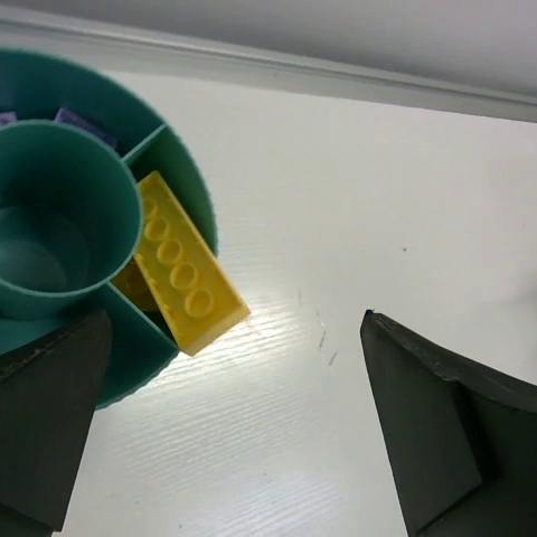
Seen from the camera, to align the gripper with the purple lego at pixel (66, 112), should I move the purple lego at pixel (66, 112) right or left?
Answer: Right.
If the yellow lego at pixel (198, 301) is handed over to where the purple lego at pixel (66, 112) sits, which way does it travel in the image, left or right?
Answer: Left.
